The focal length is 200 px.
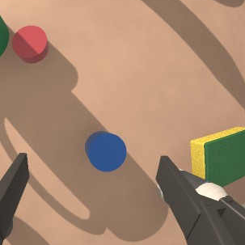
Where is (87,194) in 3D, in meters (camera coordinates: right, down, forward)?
(-0.037, 0.081, 0.206)

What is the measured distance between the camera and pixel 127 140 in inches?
8.56

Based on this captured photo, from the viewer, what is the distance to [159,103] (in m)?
0.228

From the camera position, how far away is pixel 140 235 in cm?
22.7

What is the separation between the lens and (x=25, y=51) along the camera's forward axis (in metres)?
0.166

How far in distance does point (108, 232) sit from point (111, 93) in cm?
16.6

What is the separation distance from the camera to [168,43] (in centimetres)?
23.2

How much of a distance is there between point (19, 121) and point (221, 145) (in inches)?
9.05

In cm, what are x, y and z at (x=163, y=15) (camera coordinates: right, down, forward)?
(6.1, -13.9, 23.1)

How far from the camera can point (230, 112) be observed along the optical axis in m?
0.262

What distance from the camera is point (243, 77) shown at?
0.890ft

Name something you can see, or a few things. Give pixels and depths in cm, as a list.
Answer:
- cylinder (105, 150): 17.5 cm
- sponge (223, 155): 21.6 cm

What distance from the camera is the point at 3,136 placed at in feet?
0.589
